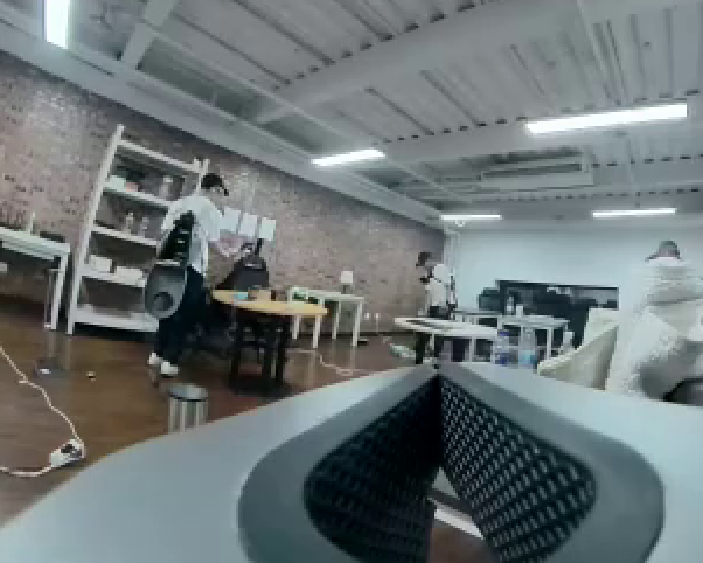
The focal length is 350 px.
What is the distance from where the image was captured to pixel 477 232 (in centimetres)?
653.7

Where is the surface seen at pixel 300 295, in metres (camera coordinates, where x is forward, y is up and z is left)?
(3.204, -0.126, 0.448)

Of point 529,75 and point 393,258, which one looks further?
point 393,258

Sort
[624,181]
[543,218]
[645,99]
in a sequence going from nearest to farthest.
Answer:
[645,99] → [624,181] → [543,218]

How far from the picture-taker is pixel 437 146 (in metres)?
4.23

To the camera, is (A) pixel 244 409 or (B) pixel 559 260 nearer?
(A) pixel 244 409

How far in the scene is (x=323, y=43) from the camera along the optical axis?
2.73m

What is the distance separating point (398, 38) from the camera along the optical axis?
2.37m

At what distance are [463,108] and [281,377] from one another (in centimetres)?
336.6

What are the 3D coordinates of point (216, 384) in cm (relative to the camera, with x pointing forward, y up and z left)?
(315.8, -90.3, 117.2)

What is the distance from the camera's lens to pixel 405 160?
4.66 m

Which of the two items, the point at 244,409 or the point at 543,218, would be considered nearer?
the point at 244,409

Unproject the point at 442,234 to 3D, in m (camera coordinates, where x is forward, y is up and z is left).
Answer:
(6.583, 0.864, -1.725)

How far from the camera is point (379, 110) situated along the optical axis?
3916 mm

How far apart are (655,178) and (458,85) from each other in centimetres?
328.4

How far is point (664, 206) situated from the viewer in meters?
3.99

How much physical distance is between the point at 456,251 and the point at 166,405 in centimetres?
566.2

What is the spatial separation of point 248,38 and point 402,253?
16.866 ft

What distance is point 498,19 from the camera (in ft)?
5.57

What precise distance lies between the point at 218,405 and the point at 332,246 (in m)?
3.71

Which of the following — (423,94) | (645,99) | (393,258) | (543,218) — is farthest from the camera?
(393,258)

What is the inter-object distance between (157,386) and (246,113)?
3362mm

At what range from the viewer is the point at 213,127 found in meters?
4.32
